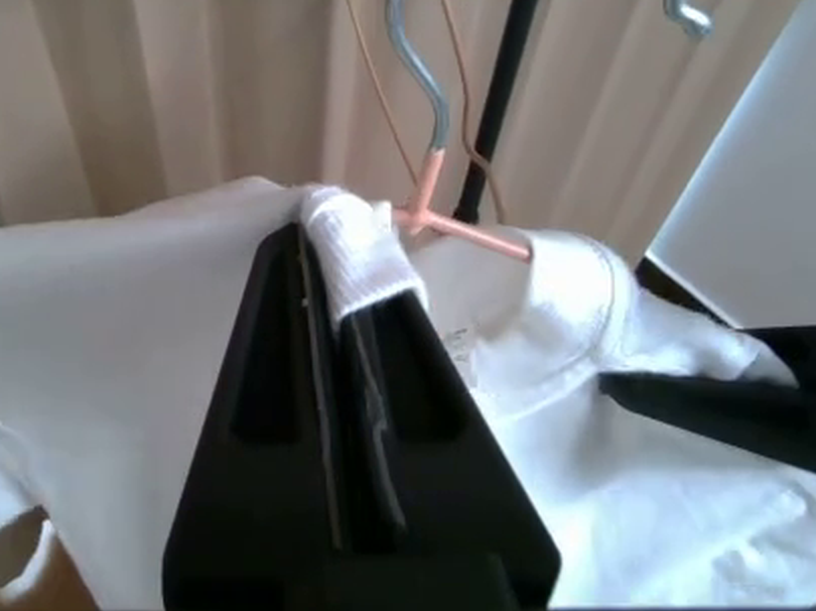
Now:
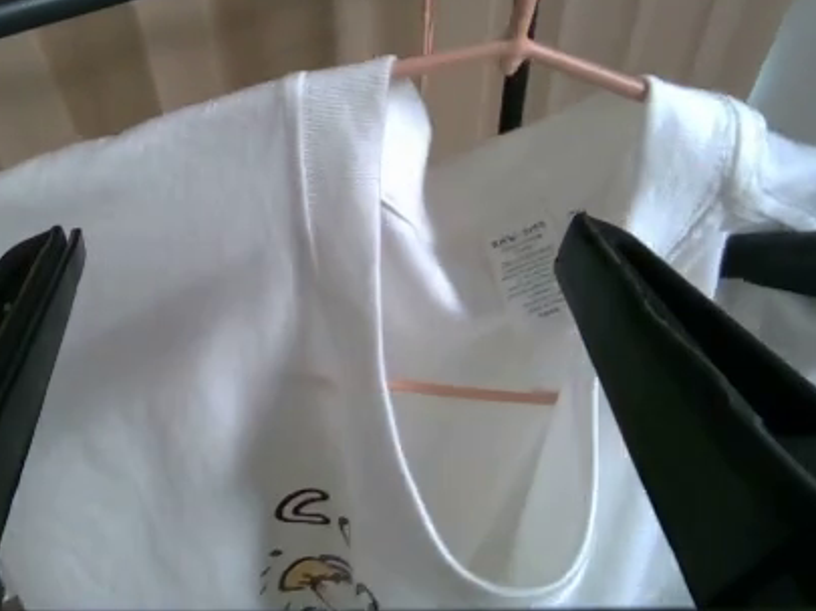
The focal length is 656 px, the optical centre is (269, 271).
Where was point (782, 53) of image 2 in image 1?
[783, 80]
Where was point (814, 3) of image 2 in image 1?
out of view
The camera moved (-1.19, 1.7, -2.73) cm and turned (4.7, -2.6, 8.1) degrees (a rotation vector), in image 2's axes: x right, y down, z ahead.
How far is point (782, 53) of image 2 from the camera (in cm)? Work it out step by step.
In image 1: (783, 80)
Lens distortion: too large to triangulate
Depth by eye ≈ 96.7 cm
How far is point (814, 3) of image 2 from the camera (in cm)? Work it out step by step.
In image 1: out of view, so can't triangulate
Depth by eye ≈ 90.5 cm
